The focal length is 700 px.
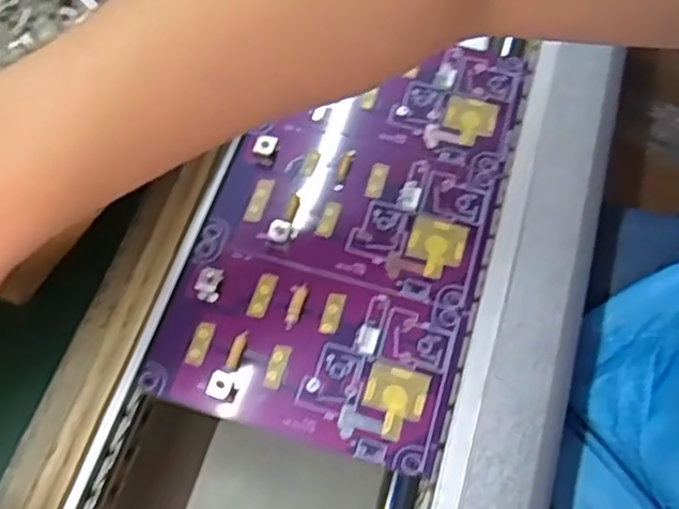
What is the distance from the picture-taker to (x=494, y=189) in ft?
1.264

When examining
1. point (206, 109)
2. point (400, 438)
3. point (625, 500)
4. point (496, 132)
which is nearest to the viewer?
point (206, 109)

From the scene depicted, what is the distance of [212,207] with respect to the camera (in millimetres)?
373

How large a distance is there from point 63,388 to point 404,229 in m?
0.184

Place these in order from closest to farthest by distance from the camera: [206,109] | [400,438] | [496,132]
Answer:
[206,109] < [400,438] < [496,132]

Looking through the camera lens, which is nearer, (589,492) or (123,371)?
(123,371)

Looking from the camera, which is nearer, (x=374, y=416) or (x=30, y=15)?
(x=374, y=416)

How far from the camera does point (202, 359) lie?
34.1 centimetres

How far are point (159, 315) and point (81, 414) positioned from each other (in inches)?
2.29

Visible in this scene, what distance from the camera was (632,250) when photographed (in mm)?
565

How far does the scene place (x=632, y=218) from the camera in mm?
596

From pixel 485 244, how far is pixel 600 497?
0.200 meters

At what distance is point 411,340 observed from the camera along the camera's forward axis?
0.346 m

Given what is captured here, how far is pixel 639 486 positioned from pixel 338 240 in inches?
9.95

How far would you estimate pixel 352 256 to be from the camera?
36.5 cm

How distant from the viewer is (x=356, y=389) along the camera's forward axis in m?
0.335

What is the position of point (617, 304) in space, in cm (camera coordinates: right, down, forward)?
(21.0, 3.8, 53.2)

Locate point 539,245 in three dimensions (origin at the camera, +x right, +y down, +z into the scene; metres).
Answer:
(0.099, -0.005, 0.349)

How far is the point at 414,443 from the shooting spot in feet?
1.064

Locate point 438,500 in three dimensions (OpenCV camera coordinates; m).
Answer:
(0.044, 0.108, 0.308)

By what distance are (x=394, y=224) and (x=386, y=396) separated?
9.3cm

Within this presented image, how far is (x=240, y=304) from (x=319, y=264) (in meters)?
0.046

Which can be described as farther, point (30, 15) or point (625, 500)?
point (625, 500)
